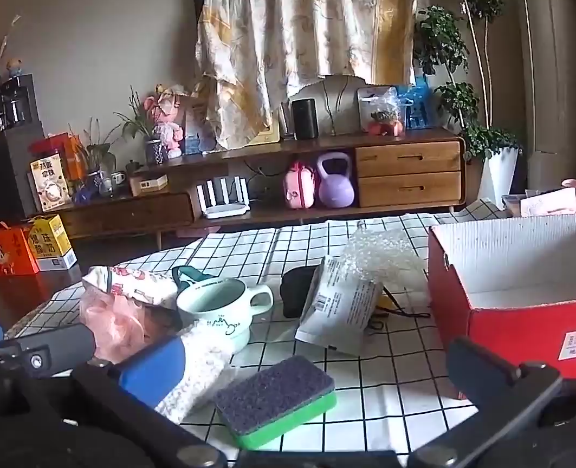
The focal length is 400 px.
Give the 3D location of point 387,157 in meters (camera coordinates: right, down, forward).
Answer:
(0.444, -0.346, 1.769)

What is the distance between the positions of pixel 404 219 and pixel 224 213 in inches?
54.05

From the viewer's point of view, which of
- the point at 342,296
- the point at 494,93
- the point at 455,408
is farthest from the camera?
the point at 494,93

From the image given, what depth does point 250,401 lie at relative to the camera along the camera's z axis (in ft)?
1.150

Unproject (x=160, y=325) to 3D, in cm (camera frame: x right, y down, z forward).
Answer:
(-17.3, 12.1, 51.6)

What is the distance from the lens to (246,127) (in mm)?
2035

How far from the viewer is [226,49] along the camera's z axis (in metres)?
1.868

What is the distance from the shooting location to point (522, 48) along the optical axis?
1.574m

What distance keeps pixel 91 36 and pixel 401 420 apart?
255.3 centimetres

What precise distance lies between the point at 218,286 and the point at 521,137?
1.861 meters

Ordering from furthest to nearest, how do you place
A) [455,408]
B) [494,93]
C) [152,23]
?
1. [152,23]
2. [494,93]
3. [455,408]

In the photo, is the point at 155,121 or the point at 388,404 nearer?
the point at 388,404

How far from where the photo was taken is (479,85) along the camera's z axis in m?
1.725

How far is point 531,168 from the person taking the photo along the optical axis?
1.724 m

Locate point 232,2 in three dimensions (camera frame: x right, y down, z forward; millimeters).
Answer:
(-304, -1178, 1811)

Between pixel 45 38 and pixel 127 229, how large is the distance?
144.4 cm

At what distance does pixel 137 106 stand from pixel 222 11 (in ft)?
2.409

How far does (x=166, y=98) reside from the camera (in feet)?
6.664

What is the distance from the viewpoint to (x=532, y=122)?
1640 mm

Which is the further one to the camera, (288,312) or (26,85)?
(26,85)

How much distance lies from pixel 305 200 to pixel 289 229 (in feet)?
3.579

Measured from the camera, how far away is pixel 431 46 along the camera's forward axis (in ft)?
5.329
